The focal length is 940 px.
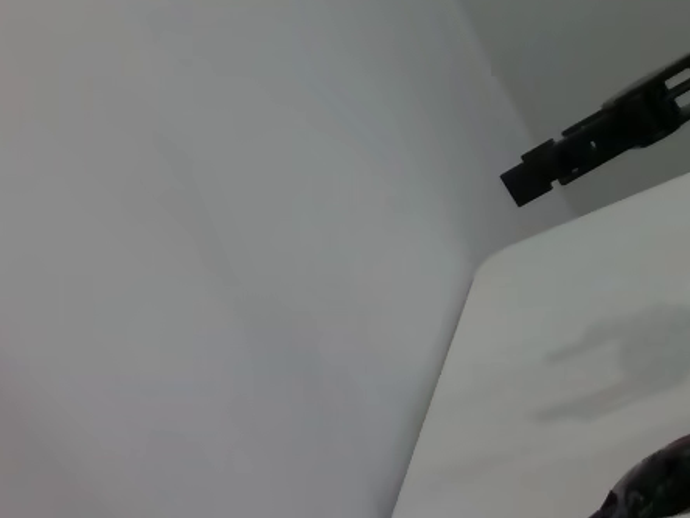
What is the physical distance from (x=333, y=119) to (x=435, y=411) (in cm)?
21.0

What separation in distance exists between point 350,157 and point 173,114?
19.5 centimetres

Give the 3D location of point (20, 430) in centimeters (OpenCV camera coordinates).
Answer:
(-12.2, 6.5, 35.2)

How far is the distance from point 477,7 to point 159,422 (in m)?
0.636

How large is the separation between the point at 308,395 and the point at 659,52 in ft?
1.836

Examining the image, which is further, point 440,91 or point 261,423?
point 440,91

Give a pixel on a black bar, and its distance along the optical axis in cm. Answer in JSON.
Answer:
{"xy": [642, 111], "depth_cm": 47.4}

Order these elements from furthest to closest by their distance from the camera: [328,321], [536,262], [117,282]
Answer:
1. [536,262]
2. [328,321]
3. [117,282]

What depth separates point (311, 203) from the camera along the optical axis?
0.593 m

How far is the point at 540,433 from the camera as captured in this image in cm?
54.4

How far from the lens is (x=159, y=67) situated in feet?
1.619

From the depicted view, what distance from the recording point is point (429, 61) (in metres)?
0.881

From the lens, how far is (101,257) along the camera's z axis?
1.359ft

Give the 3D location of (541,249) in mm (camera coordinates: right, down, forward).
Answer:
(153, -7, 753)

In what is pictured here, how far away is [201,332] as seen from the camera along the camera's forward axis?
45.9 cm

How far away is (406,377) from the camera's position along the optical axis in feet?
2.092

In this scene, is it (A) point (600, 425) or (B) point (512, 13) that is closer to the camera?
(A) point (600, 425)

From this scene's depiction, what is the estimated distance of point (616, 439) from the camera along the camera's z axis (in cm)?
50.5

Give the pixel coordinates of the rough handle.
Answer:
(689, 475)
